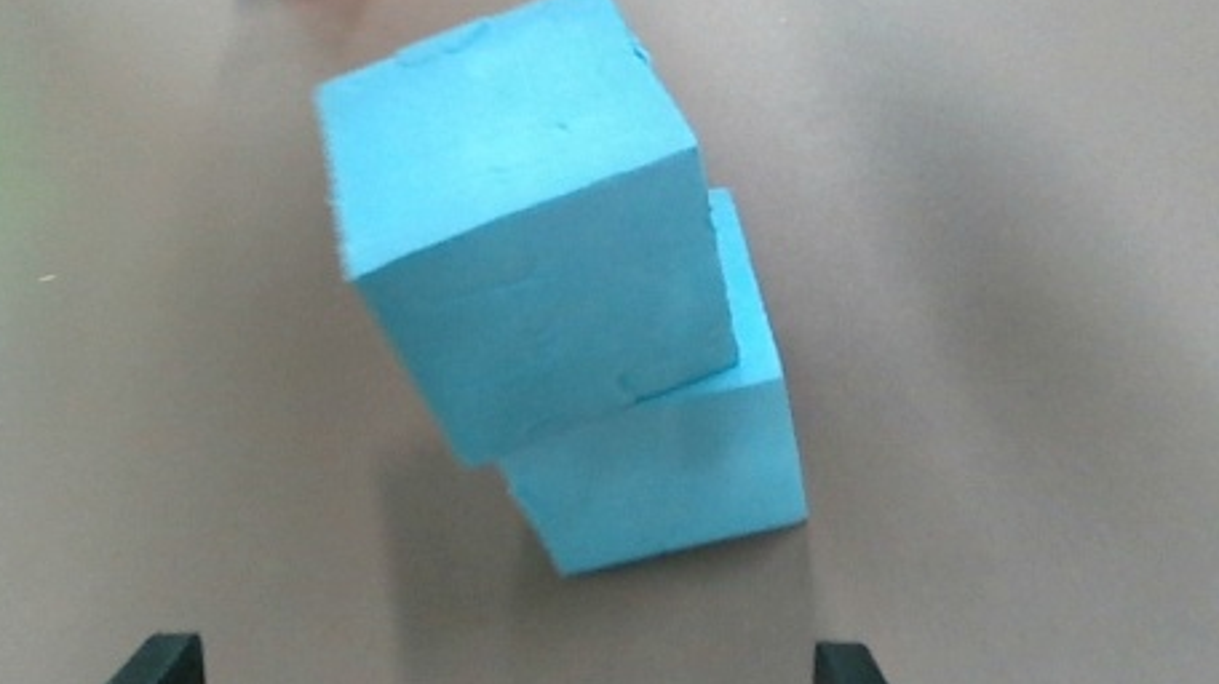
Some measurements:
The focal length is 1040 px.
- depth reading for the blue block at x=517, y=177 (inches): 6.9
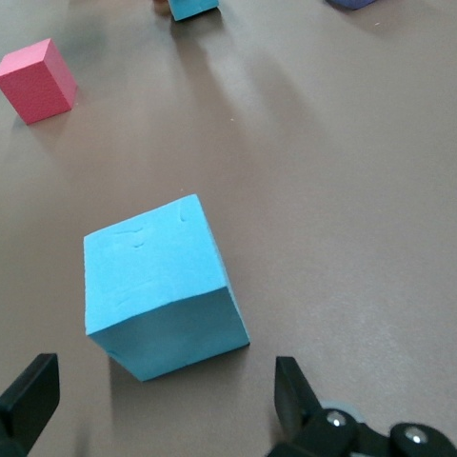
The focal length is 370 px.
- depth reading for the sky-blue block at x=164, y=313 (inches): 6.2
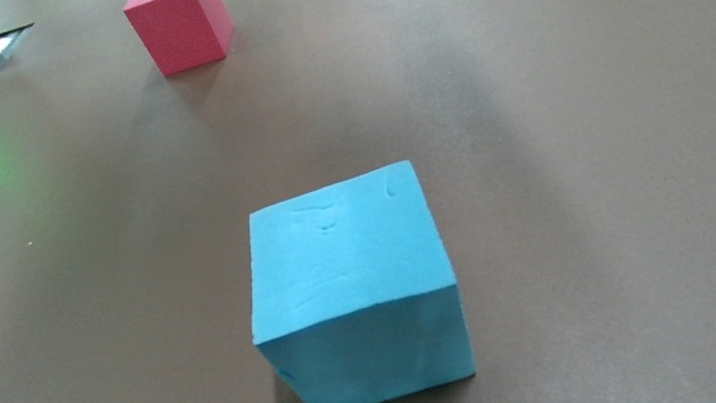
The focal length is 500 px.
- depth reading for the block at x=359, y=325 (inches): 5.9
